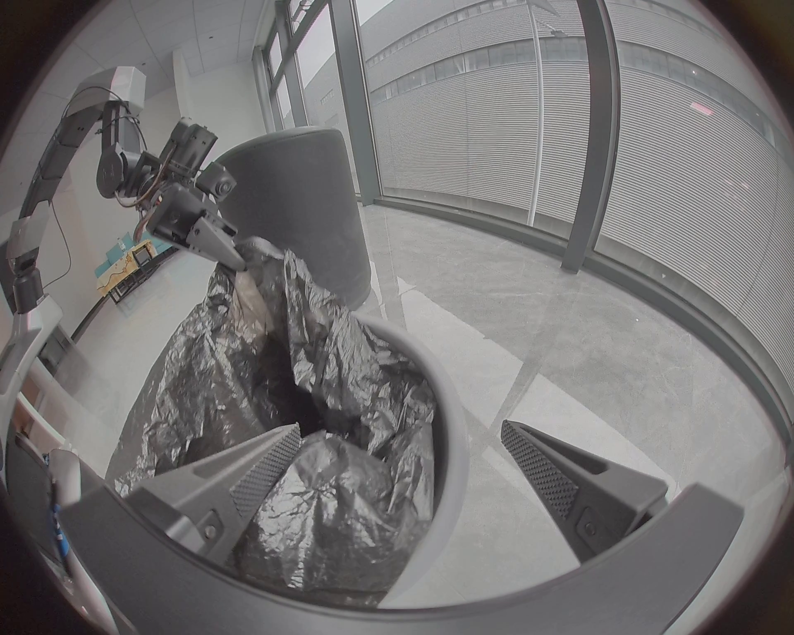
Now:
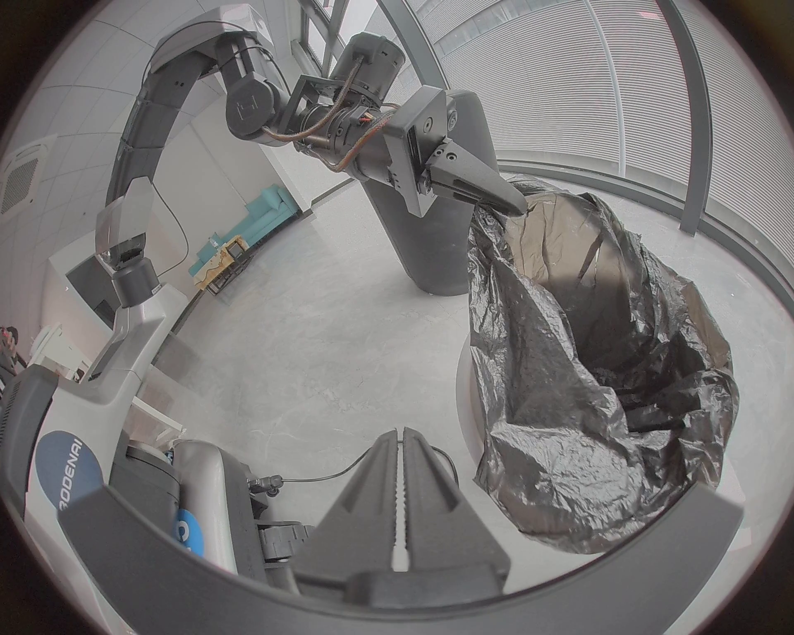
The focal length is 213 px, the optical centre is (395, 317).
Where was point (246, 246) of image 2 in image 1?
[154, 252]
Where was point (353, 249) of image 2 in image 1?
hidden
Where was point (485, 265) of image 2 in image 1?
moved
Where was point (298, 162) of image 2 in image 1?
hidden
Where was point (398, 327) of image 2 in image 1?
hidden
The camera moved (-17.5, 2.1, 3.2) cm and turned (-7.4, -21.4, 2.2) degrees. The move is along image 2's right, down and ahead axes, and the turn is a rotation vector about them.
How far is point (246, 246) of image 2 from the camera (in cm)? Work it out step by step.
Same point in image 1: (154, 252)
Lens distortion: too large to triangulate
Depth by eye ≈ 277.3 cm
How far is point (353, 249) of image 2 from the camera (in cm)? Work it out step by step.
Same point in image 1: hidden, so can't triangulate
Depth by eye ≈ 109.9 cm
